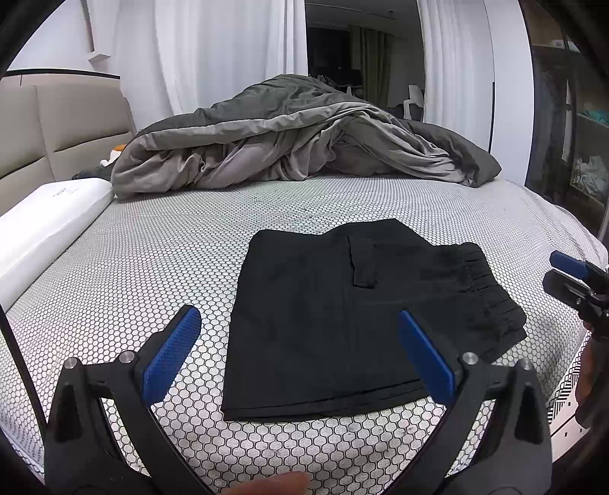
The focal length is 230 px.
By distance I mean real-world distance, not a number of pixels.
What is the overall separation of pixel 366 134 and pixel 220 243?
1.963ft

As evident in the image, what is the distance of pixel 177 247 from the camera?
0.409m

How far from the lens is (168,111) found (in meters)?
1.678

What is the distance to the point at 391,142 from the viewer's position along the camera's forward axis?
73.4 centimetres

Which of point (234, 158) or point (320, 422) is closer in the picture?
point (320, 422)

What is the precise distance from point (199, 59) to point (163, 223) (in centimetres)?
197.3

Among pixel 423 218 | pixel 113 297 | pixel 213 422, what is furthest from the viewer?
pixel 423 218

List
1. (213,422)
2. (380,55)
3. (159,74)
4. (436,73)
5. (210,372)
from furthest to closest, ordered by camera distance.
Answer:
1. (380,55)
2. (436,73)
3. (159,74)
4. (210,372)
5. (213,422)

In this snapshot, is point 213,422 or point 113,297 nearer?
point 213,422

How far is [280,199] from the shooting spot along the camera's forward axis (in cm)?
63.0

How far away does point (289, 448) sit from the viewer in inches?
5.30

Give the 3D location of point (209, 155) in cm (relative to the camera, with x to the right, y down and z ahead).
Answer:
(-26.8, -27.0, 64.0)

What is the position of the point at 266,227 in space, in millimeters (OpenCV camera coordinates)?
(-68, -37, 485)

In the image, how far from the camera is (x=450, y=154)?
0.835m

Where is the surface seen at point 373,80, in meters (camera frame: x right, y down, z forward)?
(1.349, -3.002, 3.381)

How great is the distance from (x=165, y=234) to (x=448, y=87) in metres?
3.560

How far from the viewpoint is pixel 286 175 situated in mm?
769

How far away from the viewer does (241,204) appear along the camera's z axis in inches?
23.56

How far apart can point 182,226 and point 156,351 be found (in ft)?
1.550

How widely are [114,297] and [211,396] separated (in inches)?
9.13

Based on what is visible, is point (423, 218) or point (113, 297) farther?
point (423, 218)

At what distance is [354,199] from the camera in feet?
2.005

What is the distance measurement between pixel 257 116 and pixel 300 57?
1761 millimetres
